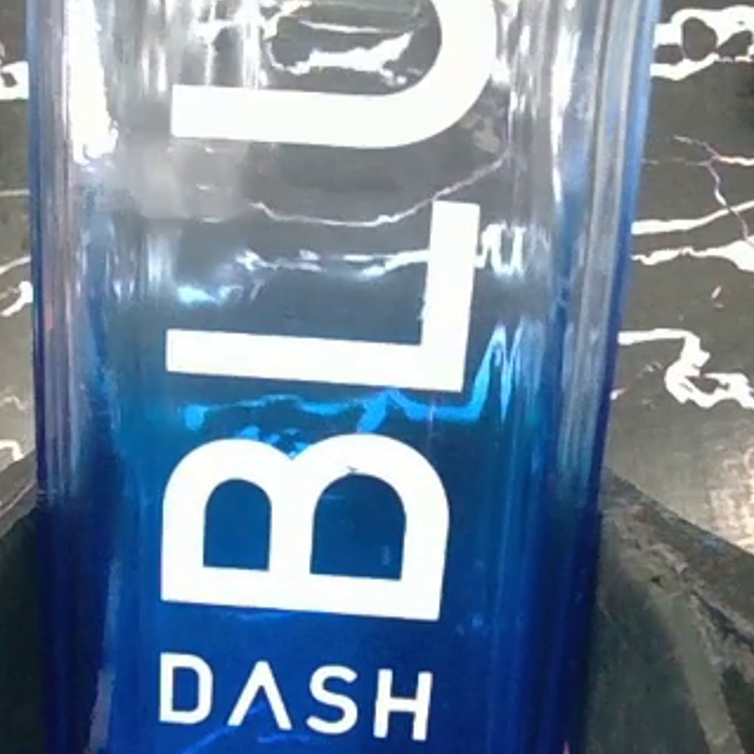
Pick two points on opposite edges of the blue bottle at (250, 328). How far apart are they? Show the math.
True size ~ 5.7 cm
Edge pixels: (39, 328), (613, 328)
Size in the image = 613 - 39 = 574 px
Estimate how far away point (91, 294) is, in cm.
9.9
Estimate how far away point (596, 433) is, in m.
0.106
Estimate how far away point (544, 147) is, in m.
0.095
